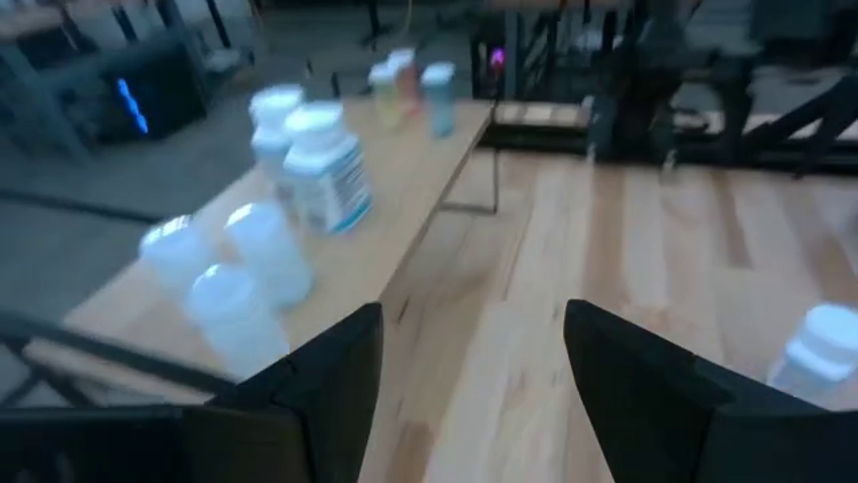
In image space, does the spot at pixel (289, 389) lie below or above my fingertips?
Below.
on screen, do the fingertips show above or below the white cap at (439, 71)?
Below.
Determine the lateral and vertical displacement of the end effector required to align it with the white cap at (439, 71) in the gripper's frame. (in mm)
6 to the left; 71 up
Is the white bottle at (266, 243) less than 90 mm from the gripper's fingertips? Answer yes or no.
No.
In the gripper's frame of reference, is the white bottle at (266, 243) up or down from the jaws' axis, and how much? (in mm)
24 down
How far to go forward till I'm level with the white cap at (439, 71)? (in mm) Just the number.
343
